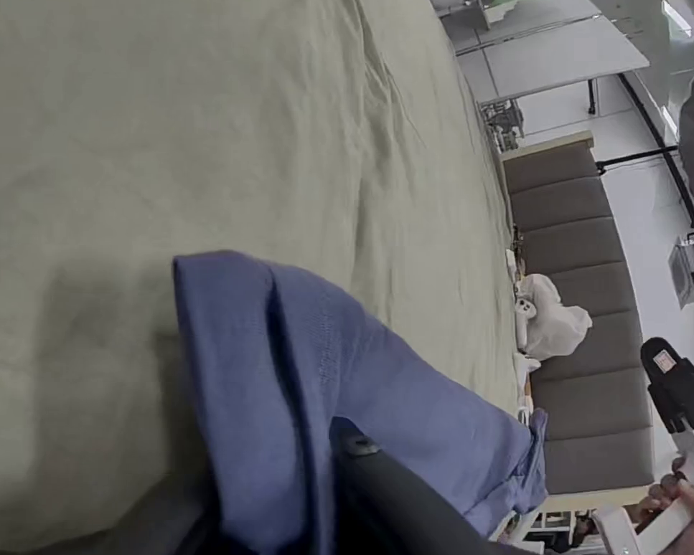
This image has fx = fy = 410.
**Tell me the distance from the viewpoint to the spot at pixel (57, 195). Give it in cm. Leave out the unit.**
6.8

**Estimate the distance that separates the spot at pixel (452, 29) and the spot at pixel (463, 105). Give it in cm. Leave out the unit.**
350.0

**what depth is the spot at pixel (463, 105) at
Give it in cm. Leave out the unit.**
83.6

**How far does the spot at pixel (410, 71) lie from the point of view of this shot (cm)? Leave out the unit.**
40.9

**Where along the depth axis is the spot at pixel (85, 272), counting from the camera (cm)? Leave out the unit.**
7.3

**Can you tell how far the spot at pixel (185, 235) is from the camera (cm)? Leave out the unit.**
10.0

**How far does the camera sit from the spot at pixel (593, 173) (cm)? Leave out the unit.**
116.6

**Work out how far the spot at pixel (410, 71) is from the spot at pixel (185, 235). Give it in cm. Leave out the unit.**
39.4

